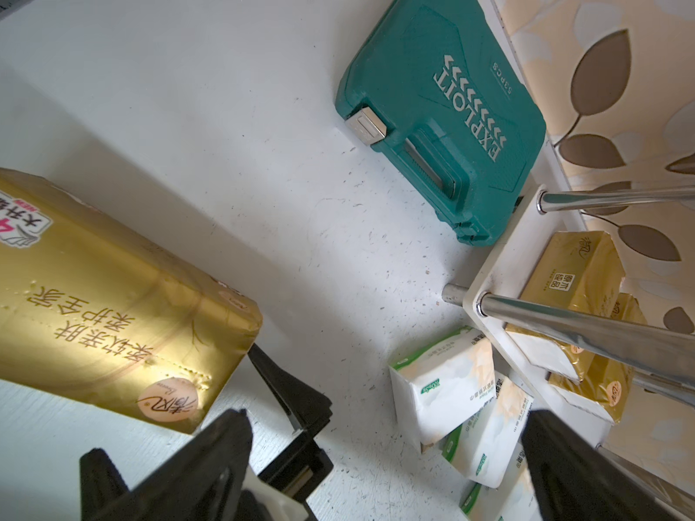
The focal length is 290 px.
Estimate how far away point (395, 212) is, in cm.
34.6
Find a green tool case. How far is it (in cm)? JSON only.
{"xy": [434, 100], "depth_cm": 29.3}
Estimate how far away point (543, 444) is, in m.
0.085
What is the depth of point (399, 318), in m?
0.362
